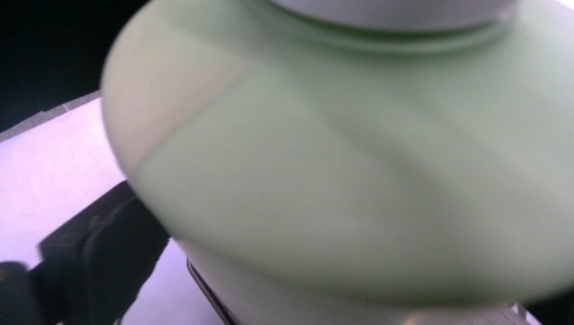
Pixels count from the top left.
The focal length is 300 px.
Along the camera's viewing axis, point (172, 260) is 21.0 cm out.
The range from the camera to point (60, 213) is 23.3 cm.
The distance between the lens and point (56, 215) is 23.2 cm.
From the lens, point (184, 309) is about 19.1 cm away.
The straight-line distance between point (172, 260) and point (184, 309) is 3.5 cm.
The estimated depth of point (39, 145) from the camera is 27.6 cm.
